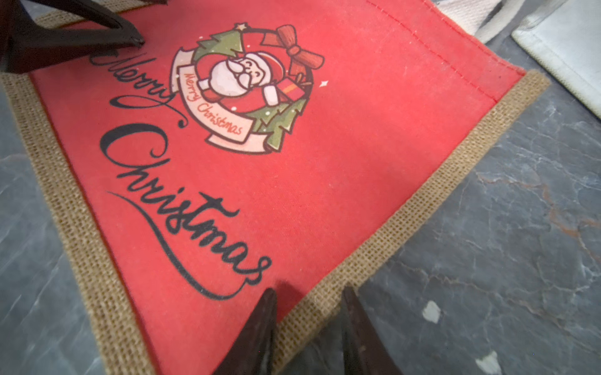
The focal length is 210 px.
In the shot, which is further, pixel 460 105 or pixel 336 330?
pixel 460 105

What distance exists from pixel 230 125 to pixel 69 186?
0.089 metres

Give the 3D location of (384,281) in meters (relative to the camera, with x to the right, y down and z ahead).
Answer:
(0.040, 0.047, 0.107)

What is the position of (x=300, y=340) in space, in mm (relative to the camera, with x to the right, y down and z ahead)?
(-2, 66, 95)

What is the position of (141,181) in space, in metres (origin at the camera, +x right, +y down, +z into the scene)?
(-0.090, 0.000, 0.116)

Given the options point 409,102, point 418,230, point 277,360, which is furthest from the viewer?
point 409,102

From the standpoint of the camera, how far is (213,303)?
0.099 m

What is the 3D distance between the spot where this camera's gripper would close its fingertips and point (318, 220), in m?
0.037

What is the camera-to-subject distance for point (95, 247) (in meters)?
0.104

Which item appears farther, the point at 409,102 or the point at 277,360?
the point at 409,102

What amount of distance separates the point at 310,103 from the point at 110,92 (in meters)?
0.128

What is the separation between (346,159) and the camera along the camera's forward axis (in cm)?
12.7

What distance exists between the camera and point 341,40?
161mm

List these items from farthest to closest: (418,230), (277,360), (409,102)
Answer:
1. (409,102)
2. (418,230)
3. (277,360)

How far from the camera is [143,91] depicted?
13.7 centimetres

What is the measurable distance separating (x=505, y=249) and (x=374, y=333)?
9.6 cm

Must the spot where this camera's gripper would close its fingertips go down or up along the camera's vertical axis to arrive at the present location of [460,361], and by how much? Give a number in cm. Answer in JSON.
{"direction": "down", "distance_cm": 2.5}

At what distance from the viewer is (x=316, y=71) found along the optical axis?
5.90 inches

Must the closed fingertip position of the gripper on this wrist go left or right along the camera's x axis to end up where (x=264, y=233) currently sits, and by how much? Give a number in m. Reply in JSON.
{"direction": "left", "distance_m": 0.022}

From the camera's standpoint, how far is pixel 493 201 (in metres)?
0.123

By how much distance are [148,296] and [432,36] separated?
243mm

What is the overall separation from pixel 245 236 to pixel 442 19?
21.9 centimetres

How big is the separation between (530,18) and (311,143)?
201mm

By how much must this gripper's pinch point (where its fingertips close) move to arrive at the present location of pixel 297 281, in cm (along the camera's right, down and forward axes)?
(-0.4, -0.5, 0.8)

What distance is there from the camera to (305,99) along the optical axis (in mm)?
141

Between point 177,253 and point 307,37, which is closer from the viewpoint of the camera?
point 177,253

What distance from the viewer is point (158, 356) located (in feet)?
0.300
